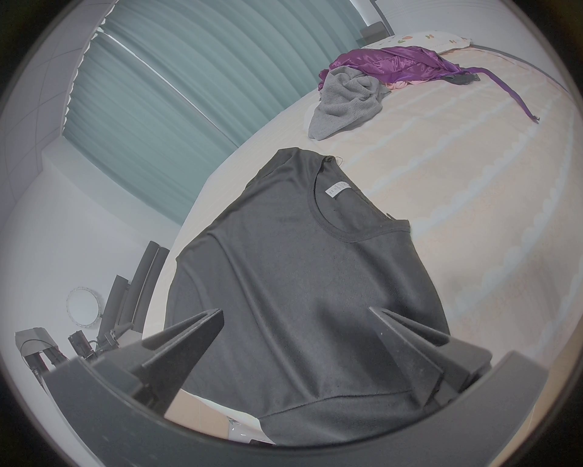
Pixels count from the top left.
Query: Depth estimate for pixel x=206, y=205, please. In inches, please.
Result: 28.5 in
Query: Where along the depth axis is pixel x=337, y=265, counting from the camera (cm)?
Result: 15.9 cm
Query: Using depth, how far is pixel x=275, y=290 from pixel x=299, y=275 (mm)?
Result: 38 mm
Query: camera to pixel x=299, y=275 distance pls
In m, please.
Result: 0.180 m
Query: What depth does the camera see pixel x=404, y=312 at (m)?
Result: 0.098 m
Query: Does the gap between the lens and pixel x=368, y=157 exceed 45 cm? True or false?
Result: False
